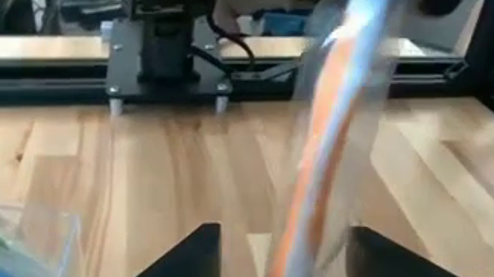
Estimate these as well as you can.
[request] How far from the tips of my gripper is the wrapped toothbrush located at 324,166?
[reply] About 3.3 centimetres from the wrapped toothbrush located at 324,166.
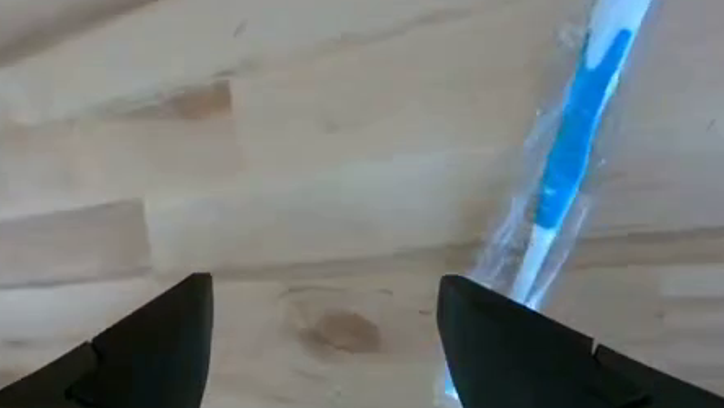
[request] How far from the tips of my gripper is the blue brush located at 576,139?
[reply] About 10.0 centimetres from the blue brush located at 576,139.
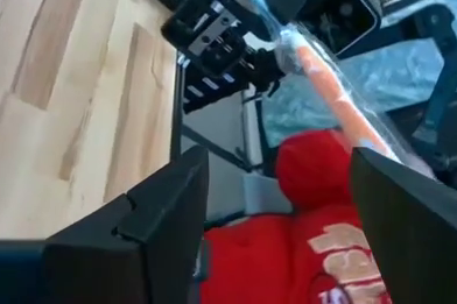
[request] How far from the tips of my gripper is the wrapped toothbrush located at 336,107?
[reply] About 6.0 centimetres from the wrapped toothbrush located at 336,107.
